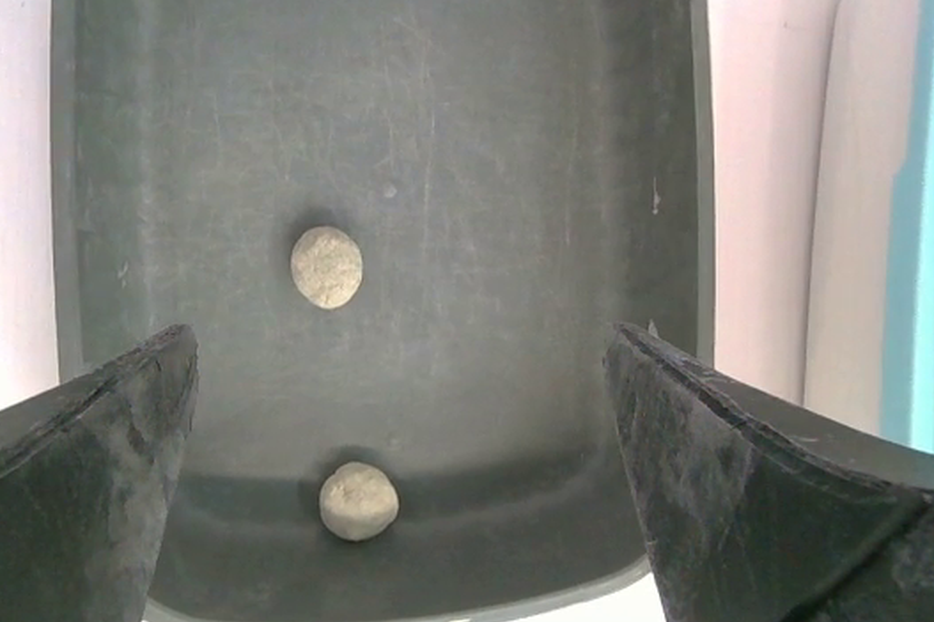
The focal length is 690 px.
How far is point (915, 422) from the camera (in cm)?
27.3
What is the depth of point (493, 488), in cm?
33.1
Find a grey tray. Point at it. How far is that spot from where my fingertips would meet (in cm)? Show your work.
Where the fingertips would meet: pixel (399, 342), depth ≈ 14.9 cm
Grey tray: pixel (413, 41), depth ≈ 32.7 cm
Ahead = object depth − fingertip depth = 32.7 − 14.9 = 17.8 cm
Right of the fingertips ≈ 0.4 cm
Down from the fingertips ≈ -12.0 cm
Total distance = √(ahead² + right² + down²) = √(17.8² + 0.4² + (-12.0)²) = 21.5 cm
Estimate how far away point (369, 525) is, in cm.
30.6
